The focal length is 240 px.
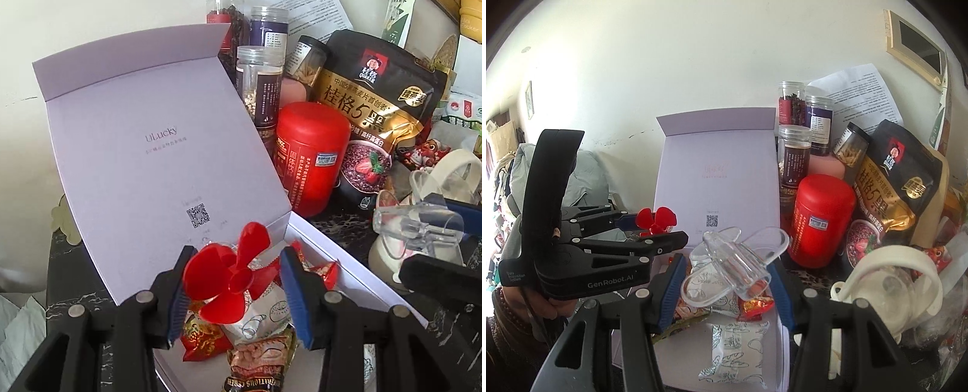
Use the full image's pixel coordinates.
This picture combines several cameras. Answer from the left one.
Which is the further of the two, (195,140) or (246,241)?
(195,140)

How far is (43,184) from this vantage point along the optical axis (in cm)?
35.5

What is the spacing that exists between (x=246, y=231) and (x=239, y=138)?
186 millimetres

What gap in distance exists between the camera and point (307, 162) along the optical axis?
28.4cm

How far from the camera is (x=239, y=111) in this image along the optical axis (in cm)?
27.3

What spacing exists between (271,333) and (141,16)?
0.453 m

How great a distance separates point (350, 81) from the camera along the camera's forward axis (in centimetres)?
31.6

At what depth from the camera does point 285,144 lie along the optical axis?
0.290 m

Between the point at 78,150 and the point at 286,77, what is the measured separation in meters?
0.324

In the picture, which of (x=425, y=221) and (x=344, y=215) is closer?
(x=425, y=221)

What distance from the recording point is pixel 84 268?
0.264m

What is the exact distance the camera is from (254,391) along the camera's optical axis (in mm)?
141

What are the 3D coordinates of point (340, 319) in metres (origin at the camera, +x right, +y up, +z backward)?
(0.032, -0.040, -0.064)

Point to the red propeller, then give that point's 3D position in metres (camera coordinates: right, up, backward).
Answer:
(231, 276), at (-0.004, -0.035, -0.098)

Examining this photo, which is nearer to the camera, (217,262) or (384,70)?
(217,262)

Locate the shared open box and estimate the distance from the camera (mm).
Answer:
(154, 157), 220 mm

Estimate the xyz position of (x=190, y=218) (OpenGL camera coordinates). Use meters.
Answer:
(-0.049, -0.022, -0.225)

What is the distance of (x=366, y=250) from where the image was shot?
31.0 centimetres

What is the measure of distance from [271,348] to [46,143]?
46.8 cm
